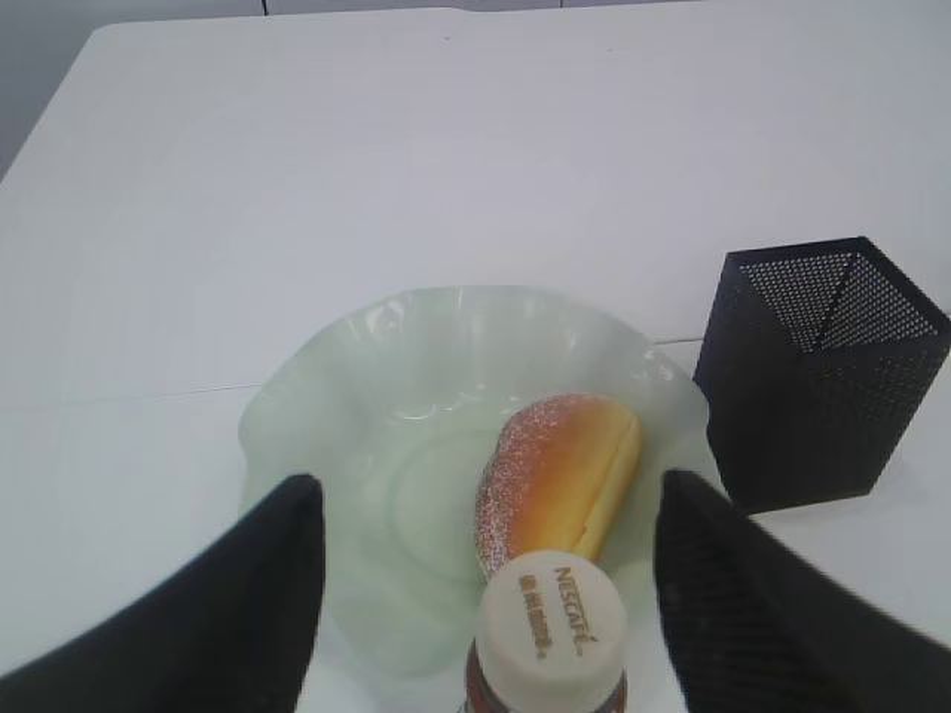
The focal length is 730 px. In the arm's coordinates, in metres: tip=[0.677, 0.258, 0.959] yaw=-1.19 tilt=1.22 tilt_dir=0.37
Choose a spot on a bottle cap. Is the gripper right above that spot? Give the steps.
Bottle cap: pixel (554, 615)
Where the gripper would land: (481, 655)
Gap right in the image: about 0.016 m
Gap up in the image: about 0.007 m
Image right, in the arm's axes = (cos(yaw), sin(yaw)) = (cos(-1.19), sin(-1.19)) = (0.372, -0.928)
Image up, in the arm's axes = (-sin(yaw), cos(yaw)) = (0.928, 0.372)
Move = gap right * image right + gap up * image up = 0.016 * (0.372, -0.928) + 0.007 * (0.928, 0.372) = (0.012, -0.012) m
Goal = tip + move = (0.677, 0.258) + (0.012, -0.012) = (0.689, 0.246) m
Length of the move = sqrt(0.012^2 + (-0.012)^2) = 0.017 m
Lined up (within 0.02 m)? 0.017 < 0.02, so yes
